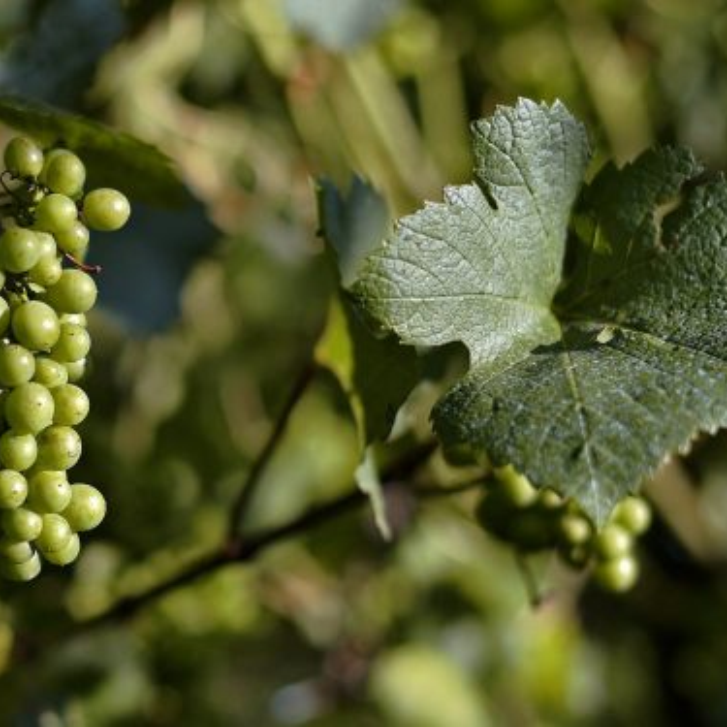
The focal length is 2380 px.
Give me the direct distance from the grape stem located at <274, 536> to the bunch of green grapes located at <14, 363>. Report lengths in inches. 7.2in or so.
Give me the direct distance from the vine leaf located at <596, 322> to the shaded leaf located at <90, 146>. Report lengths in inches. 6.4in or so.
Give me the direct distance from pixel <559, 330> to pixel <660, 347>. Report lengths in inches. 1.5in or so.
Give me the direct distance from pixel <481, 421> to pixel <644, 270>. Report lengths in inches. 3.6in or so.
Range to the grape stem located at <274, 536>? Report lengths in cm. 79.6cm.
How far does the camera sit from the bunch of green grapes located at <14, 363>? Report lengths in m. Its depth is about 0.643m.
